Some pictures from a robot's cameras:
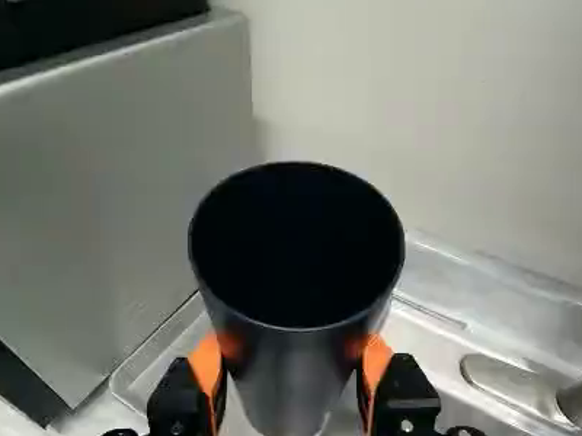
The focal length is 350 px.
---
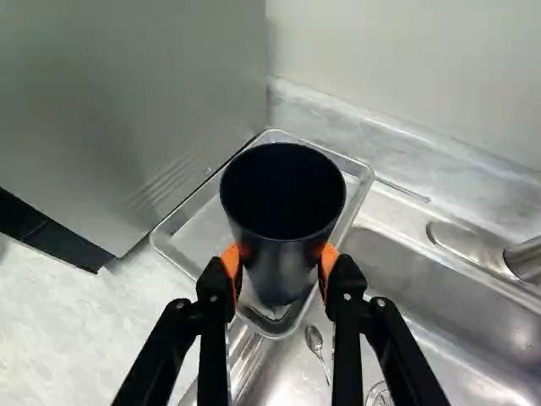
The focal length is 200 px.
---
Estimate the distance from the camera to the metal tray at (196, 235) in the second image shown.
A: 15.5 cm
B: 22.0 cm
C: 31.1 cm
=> C: 31.1 cm
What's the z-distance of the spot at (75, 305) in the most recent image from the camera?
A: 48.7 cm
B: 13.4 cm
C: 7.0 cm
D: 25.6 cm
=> D: 25.6 cm
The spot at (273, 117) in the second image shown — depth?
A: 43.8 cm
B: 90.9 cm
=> A: 43.8 cm
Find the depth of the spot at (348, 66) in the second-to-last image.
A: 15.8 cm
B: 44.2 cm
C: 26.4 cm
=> B: 44.2 cm
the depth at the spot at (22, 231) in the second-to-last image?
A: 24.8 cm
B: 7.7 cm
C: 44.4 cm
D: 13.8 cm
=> A: 24.8 cm
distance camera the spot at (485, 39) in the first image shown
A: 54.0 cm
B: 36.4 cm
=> B: 36.4 cm
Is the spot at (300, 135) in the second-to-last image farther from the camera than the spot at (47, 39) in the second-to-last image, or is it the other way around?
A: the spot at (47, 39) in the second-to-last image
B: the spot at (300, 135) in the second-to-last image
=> B: the spot at (300, 135) in the second-to-last image
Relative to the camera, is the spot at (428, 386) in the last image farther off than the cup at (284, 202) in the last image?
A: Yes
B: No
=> B: No
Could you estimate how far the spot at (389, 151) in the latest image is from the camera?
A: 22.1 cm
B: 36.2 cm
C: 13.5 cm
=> B: 36.2 cm
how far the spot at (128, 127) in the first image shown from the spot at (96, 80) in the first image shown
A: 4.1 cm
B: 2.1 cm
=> A: 4.1 cm
